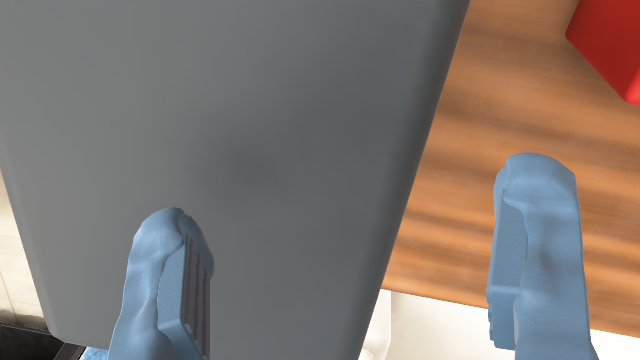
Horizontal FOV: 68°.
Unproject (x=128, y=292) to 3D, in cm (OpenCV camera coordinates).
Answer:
(-4.2, 2.5, 10.5)

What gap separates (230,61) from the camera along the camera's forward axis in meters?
0.125

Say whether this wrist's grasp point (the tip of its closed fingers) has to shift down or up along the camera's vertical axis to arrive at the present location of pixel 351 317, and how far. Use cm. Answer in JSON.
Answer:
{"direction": "down", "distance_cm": 4.2}

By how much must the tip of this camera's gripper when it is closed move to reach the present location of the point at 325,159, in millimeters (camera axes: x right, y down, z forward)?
(-4, -15, 16)

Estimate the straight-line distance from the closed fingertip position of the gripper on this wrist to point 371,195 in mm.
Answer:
24

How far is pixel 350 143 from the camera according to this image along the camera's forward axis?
0.135 meters

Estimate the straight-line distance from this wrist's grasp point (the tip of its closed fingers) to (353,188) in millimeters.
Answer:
22

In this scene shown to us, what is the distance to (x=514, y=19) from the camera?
30.0 cm

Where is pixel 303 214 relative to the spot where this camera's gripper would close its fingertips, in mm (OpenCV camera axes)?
(-11, 2, 29)

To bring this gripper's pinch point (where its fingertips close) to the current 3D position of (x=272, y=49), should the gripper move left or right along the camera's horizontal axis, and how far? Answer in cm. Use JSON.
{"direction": "left", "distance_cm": 1.8}

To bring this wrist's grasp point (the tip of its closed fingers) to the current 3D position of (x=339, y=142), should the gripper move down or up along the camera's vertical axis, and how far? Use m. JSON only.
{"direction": "up", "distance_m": 0.020}

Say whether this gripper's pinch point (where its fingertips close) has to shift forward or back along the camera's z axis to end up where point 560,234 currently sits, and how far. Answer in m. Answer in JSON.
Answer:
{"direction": "back", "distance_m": 0.033}

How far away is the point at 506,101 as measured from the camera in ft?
1.086

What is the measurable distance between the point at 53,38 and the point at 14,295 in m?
2.057

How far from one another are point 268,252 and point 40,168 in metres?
0.078

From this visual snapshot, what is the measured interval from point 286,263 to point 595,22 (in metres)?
0.221

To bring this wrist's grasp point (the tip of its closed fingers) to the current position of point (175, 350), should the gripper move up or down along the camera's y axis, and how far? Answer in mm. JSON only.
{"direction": "down", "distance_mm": 25}

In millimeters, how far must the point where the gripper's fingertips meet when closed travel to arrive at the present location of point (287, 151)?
28

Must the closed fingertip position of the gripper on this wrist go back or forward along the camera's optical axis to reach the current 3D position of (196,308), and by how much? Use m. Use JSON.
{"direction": "back", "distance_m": 0.019}

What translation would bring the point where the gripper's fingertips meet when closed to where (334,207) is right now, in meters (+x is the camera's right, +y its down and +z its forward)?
(-0.001, -0.001, 0.026)
